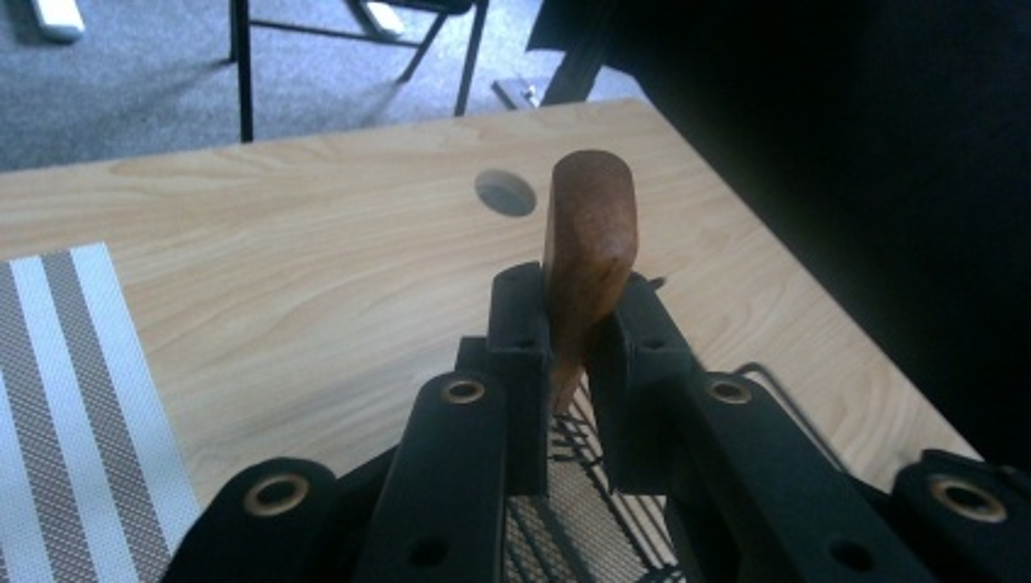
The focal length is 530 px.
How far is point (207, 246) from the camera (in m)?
0.291
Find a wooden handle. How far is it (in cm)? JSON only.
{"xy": [592, 212], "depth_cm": 7.8}
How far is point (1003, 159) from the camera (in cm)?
91.4
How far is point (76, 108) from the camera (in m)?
1.035
